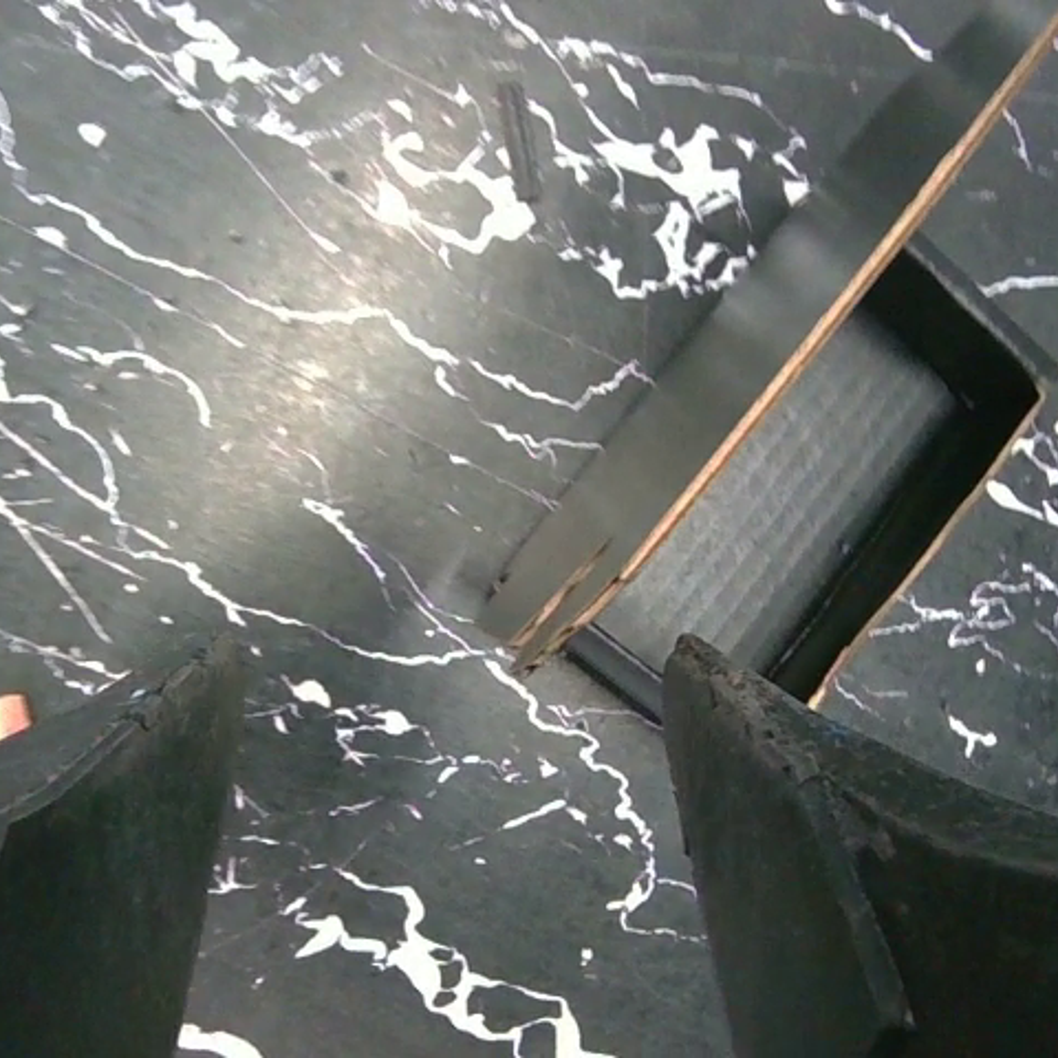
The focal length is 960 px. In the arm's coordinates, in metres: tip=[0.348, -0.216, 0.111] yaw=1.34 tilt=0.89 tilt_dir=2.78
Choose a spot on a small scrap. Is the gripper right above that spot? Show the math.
Small scrap: at (512, 100)
Spot straight below the gripper: (396, 608)
Gap right in the picture ≈ 0.029 m
Gap up in the picture ≈ 0.131 m
Picture right, in the arm's axes = (cos(yaw), sin(yaw)) = (cos(1.34), sin(1.34)) = (0.229, 0.973)
Picture up, in the arm's axes = (-sin(yaw), cos(yaw)) = (-0.973, 0.229)
Move = gap right * picture right + gap up * picture up = 0.029 * (0.229, 0.973) + 0.131 * (-0.973, 0.229) = (-0.121, 0.058) m
New position = tip + move = (0.348, -0.216) + (-0.121, 0.058) = (0.227, -0.158) m
Length of the move = sqrt((-0.121)^2 + 0.058^2) = 0.134 m
Lined up (within 0.02 m)? 0.134 >= 0.02, so no
